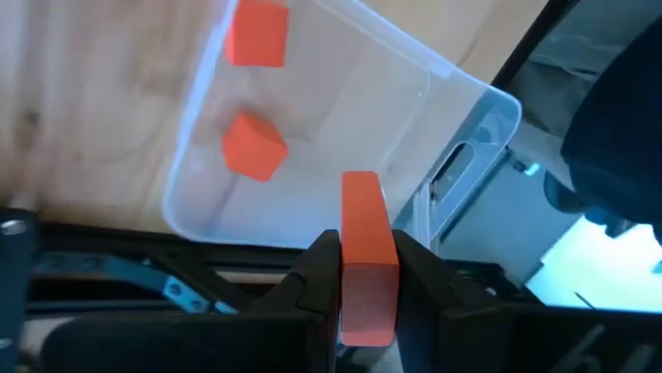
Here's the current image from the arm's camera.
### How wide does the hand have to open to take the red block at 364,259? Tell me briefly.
1.4 cm, roughly.

